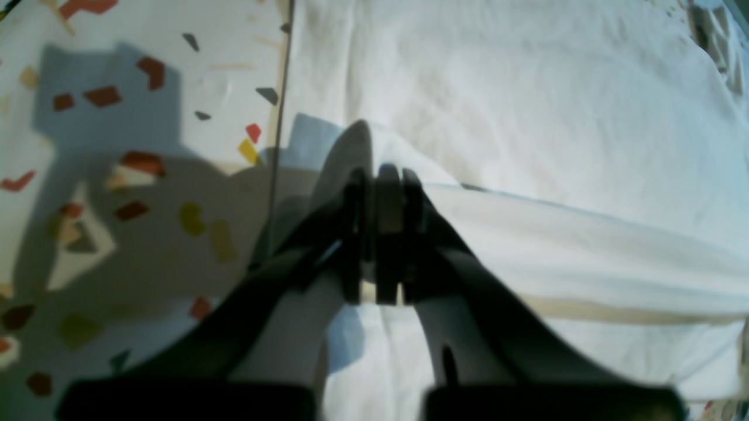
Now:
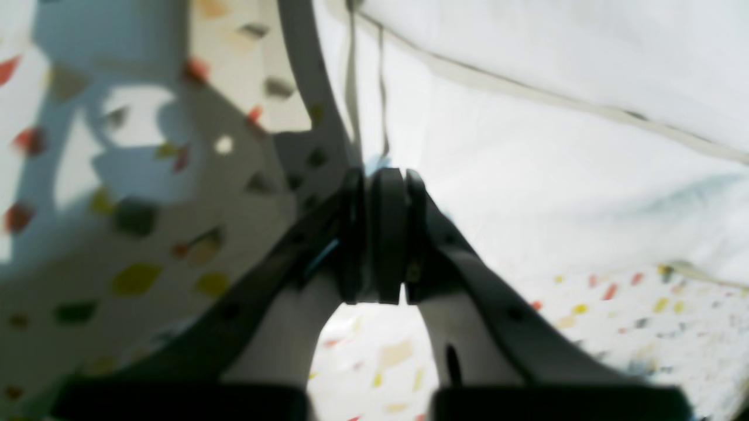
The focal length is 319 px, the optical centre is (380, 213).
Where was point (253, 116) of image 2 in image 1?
hidden
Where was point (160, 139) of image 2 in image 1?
hidden
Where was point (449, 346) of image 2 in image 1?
on the gripper
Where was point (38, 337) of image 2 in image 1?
out of view
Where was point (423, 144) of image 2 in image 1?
[396, 350]
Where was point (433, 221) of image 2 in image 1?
on the gripper
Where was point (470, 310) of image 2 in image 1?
on the gripper
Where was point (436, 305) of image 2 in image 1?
on the gripper
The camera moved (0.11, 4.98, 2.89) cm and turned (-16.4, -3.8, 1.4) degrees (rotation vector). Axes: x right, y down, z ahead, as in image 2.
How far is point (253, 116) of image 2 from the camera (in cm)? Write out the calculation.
Match in image 1: hidden, so can't triangulate
Estimated depth ≈ 11.8 cm
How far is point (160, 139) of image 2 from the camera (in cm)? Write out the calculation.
Match in image 1: hidden, so can't triangulate
Estimated depth ≈ 10.9 cm
